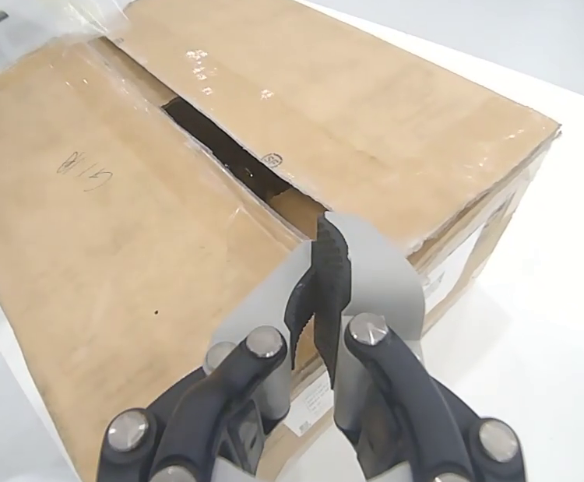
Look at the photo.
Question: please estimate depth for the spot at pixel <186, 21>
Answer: About 10.3 inches from the camera.

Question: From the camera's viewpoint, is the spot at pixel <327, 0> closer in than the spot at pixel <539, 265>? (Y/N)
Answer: N

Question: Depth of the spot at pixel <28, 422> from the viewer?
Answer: Looks like 35.7 inches.

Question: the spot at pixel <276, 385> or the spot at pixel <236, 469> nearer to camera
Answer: Closer: the spot at pixel <236, 469>

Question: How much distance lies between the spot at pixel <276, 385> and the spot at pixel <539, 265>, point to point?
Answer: Somewhere around 11.8 inches.

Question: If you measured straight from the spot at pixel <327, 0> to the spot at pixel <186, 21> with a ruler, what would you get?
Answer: 69.5 inches or so.

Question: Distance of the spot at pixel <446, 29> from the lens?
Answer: It's roughly 58.1 inches from the lens.

